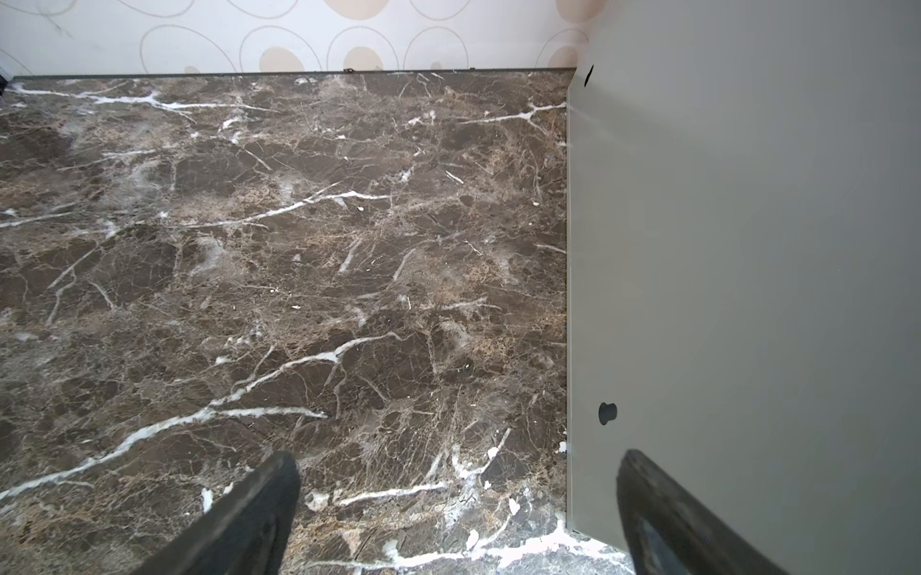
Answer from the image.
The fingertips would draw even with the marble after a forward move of nine inches.
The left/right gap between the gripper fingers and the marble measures seven inches to the left.
